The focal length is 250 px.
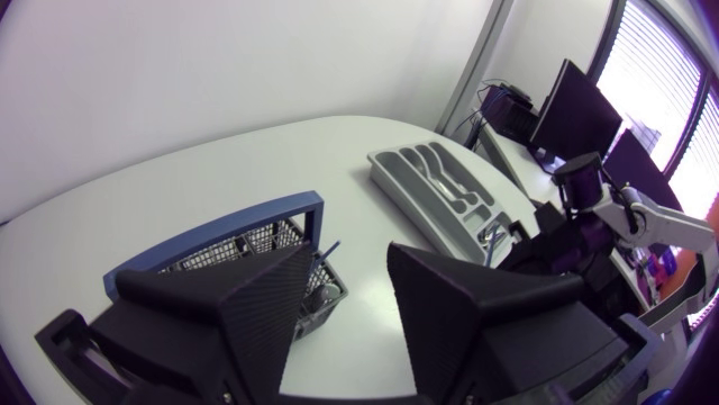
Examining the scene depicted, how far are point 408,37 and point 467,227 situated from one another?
66.5 cm

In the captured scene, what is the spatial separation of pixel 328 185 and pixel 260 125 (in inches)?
10.85

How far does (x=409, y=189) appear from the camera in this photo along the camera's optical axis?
60.1 centimetres

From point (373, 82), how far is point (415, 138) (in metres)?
0.24

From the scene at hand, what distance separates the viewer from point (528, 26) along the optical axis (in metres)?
1.34

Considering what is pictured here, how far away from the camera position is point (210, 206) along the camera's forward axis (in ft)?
1.40

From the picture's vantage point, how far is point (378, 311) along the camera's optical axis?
36.8 centimetres

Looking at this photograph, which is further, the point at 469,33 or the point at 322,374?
the point at 469,33

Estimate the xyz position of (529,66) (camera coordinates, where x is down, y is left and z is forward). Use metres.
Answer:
(-0.916, -1.420, 1.473)

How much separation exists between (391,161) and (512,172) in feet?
2.12

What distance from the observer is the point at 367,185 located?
23.07 inches

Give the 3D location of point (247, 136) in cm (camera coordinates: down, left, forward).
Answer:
(-12.0, 25.7, 60.5)

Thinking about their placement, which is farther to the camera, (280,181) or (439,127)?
(439,127)

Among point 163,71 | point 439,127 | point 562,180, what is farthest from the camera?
point 439,127

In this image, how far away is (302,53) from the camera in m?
0.59

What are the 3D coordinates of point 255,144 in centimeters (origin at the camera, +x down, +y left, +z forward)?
(-9.6, 22.9, 59.1)

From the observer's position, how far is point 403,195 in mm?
511

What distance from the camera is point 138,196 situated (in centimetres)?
38.3

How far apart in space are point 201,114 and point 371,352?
1.939ft

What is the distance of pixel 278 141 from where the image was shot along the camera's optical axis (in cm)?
62.2

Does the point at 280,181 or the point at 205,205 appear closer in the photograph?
the point at 205,205

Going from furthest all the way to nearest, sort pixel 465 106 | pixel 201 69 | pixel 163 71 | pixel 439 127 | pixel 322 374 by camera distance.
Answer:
pixel 439 127 > pixel 465 106 > pixel 201 69 > pixel 163 71 > pixel 322 374

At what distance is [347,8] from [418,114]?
720mm
